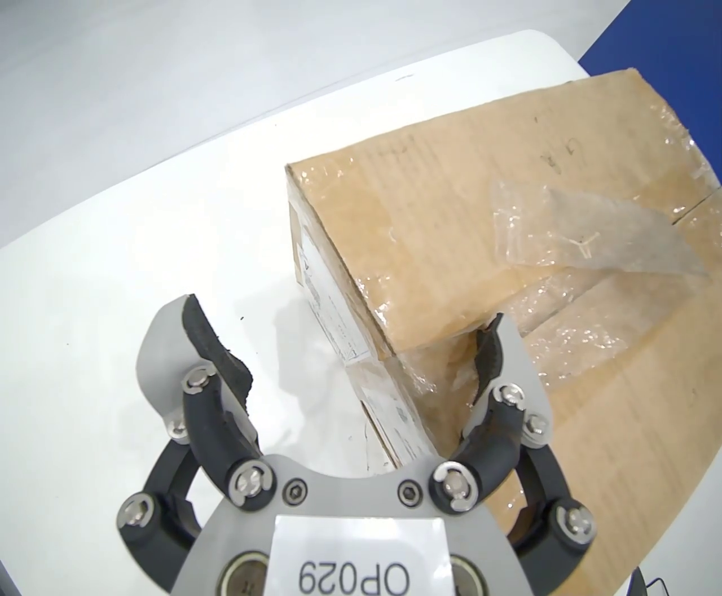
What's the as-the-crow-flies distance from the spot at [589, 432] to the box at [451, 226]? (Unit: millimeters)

approx. 110 millimeters

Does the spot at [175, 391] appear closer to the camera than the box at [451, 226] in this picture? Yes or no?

yes

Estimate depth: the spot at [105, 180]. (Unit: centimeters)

approx. 91.0 centimeters

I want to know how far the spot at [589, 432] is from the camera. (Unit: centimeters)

approx. 11.2 centimeters

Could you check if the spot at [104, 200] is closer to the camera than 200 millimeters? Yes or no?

no

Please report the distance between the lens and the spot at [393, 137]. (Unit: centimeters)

approx. 12.9 centimeters

